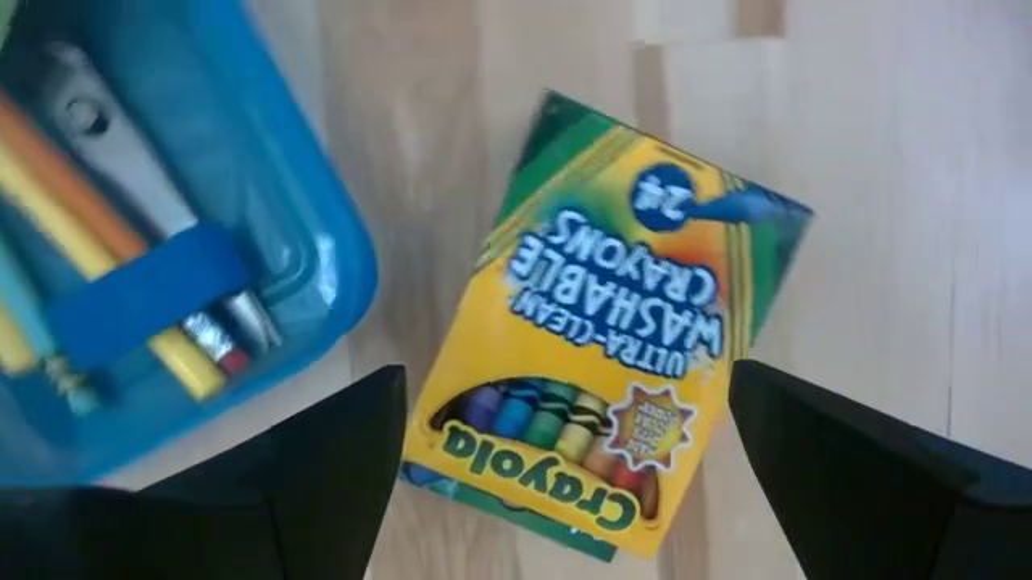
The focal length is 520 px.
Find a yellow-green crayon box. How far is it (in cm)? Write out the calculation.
Pixel: (639, 248)
Edge pixels: (520, 523), (680, 151)
Size in pixels = sqrt((680 - 520)**2 + (523 - 151)**2) = 405 px
Real size ~ 10.0 cm
Depth = focal length * real size / size in pixels = 520 * 10.0 / 405 = 12.8 cm
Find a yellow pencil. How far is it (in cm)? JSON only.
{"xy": [52, 218], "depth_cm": 14.9}
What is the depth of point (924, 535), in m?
0.062
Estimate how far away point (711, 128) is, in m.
0.153
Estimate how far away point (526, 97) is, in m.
0.153
